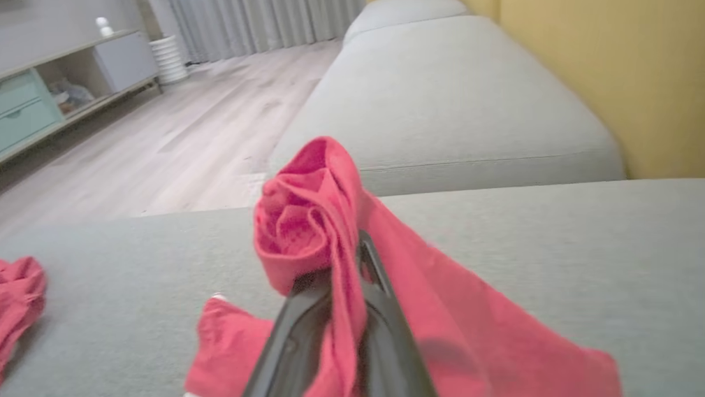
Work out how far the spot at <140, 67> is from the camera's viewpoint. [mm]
2521 mm
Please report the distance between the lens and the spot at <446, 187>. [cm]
50.0 cm
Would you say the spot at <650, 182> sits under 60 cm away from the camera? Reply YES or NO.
YES
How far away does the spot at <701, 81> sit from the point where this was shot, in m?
0.394 m
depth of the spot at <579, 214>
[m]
0.312 m
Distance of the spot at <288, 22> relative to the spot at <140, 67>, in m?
1.474 m
